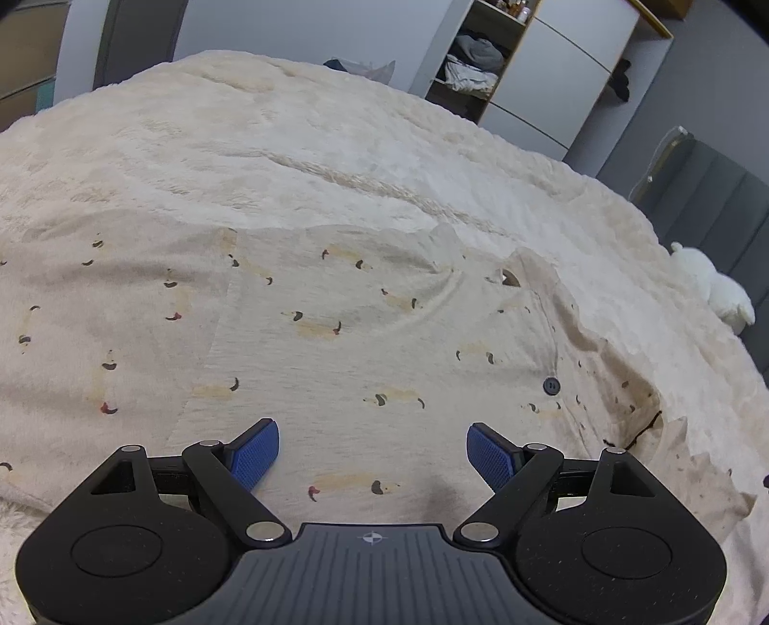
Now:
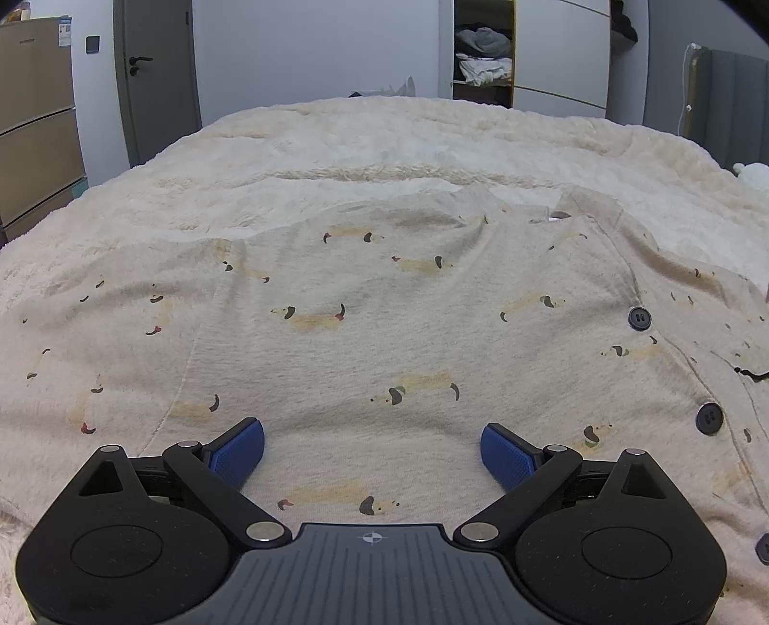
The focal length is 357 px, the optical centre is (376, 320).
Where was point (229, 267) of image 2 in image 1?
[235, 262]
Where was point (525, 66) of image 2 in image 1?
[508, 88]
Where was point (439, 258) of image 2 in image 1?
[414, 300]
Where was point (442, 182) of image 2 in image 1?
[416, 209]
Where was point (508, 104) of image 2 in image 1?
[477, 116]
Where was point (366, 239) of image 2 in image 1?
[358, 265]
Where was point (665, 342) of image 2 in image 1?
[566, 410]
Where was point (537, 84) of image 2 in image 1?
[512, 107]
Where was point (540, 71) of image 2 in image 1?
[520, 97]
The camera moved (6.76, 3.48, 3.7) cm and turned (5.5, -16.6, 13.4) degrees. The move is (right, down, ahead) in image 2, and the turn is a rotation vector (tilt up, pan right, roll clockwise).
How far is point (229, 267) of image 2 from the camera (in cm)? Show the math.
Same point in image 1: (235, 262)
Lens distortion: too large to triangulate
Depth ≈ 21.9 cm
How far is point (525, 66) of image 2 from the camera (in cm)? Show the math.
Same point in image 1: (508, 88)
Lens distortion: too large to triangulate
Depth ≈ 144.3 cm
